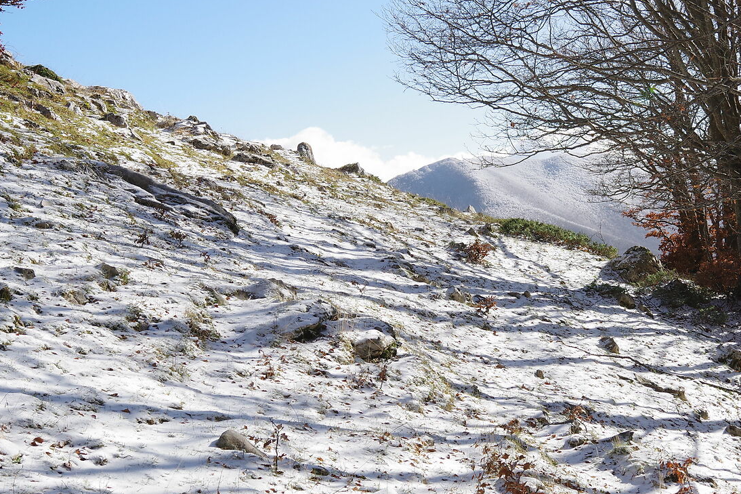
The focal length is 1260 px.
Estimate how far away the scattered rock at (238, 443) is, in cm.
620.0
